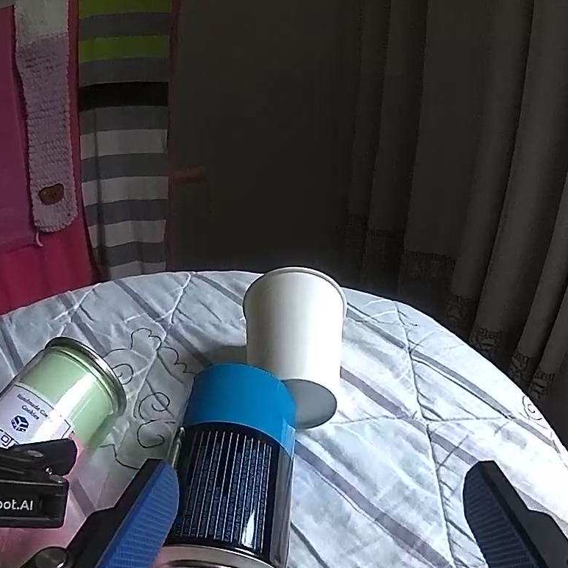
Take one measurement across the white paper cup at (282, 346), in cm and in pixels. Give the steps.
Actual span: about 5.8 cm
Opposite edges: (246, 343), (340, 351)
Apparent span = sqrt((340 - 246)^2 + (351 - 343)^2) = 94 px
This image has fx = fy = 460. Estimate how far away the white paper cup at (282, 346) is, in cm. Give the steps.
Distance from the camera = focal length * actual span / apparent span = 460 * 5.8 / 94 = 28.4 cm
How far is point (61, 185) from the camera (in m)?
0.824
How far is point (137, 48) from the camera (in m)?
0.751
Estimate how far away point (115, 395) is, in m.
0.250
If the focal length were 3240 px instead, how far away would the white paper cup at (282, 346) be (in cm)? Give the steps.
Distance from the camera = focal length * actual span / apparent span = 3240 * 5.8 / 94 = 199.9 cm
